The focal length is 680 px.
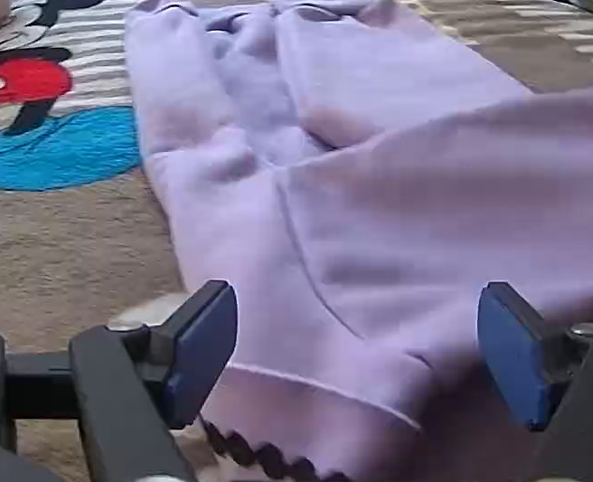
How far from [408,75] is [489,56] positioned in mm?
133

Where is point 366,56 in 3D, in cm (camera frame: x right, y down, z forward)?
(4.2, -11.2, 40.1)

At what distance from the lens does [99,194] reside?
1.027 ft

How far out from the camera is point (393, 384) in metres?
0.197

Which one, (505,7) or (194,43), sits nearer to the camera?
(194,43)

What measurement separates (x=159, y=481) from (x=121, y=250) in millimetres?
224

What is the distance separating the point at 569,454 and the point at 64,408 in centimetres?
6.9

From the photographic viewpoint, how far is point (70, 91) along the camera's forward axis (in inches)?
15.65

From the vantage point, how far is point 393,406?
19.3 cm

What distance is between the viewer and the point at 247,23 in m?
0.458

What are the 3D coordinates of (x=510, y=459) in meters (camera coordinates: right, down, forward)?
(0.068, 0.073, 0.205)

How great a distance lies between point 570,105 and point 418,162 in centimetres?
8.8

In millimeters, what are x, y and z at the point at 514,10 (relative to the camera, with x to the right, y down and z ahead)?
(199, -208, 568)

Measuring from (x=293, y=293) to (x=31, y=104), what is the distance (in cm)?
24.5

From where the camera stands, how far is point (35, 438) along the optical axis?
0.203 meters

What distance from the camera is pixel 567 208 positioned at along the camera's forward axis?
0.880ft

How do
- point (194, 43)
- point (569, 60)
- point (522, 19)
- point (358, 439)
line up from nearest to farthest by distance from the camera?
point (358, 439) → point (194, 43) → point (569, 60) → point (522, 19)

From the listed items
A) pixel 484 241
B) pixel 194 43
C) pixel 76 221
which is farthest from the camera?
pixel 194 43

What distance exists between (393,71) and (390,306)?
7.77 inches

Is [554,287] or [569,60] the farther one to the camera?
[569,60]

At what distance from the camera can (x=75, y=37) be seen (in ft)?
1.539

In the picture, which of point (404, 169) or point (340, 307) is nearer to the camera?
point (340, 307)

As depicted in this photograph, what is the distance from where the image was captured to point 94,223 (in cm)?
29.7
